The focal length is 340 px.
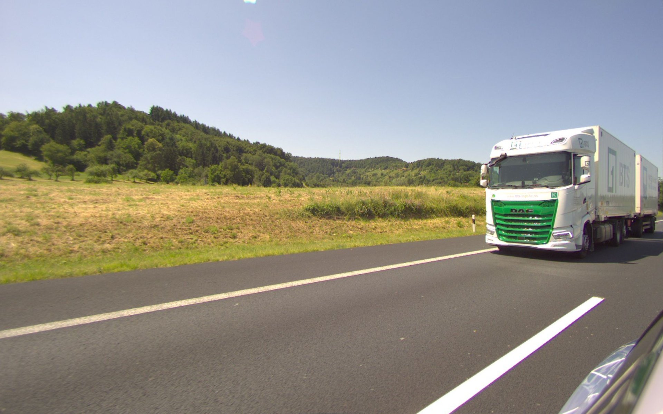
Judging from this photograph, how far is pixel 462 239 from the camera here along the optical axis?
14.6 metres

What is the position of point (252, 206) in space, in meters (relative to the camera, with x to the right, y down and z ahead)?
(-3.57, 0.17, 16.42)

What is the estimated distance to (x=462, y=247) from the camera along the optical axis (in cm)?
1202

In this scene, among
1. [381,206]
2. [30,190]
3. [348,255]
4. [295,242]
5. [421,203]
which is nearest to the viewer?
[348,255]

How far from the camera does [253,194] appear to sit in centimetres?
1997

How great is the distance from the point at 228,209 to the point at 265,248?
16.2 feet

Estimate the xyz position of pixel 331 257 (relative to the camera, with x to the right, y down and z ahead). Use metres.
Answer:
(0.13, 1.44, 9.48)

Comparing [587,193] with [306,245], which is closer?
[587,193]

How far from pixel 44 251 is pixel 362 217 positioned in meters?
13.7

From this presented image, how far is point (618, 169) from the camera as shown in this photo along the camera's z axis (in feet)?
41.3

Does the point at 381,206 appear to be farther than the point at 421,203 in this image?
No

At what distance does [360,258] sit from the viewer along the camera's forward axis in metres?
9.38

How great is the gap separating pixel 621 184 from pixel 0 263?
19.7 meters

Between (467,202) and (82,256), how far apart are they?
2512cm

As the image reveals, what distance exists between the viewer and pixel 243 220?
14498 millimetres

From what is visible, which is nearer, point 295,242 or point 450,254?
point 450,254

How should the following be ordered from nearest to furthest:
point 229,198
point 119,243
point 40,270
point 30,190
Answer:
point 40,270 → point 119,243 → point 30,190 → point 229,198

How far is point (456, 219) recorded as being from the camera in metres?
24.3

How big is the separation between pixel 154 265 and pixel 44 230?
506cm

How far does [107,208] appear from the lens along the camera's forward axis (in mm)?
13287

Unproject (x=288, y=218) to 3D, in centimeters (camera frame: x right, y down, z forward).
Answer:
(-180, 69, 1604)

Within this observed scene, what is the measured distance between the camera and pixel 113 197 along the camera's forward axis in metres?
15.5

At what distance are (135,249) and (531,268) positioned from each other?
10985 mm
